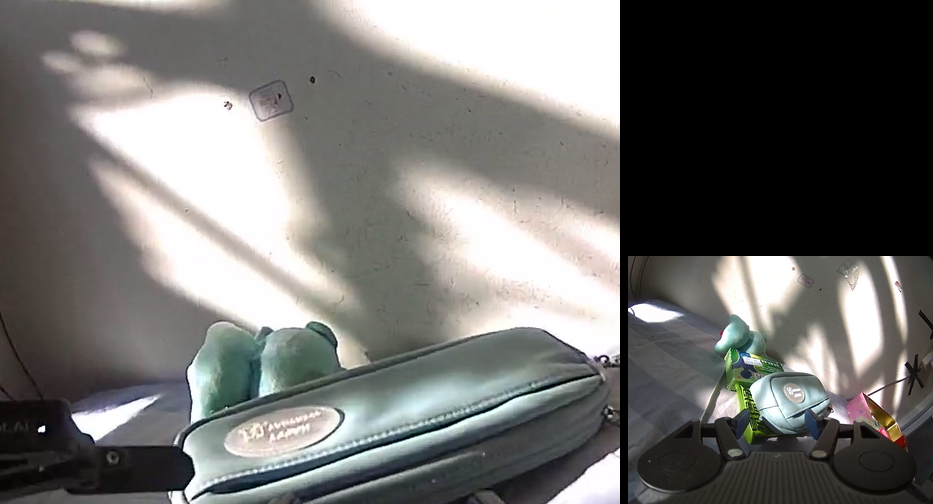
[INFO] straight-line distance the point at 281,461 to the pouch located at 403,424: 5.9cm
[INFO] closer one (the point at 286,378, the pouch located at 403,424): the pouch located at 403,424
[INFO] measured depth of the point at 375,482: 25.5cm
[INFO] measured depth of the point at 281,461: 27.2cm
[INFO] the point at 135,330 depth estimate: 64.8cm
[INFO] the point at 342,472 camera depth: 26.0cm
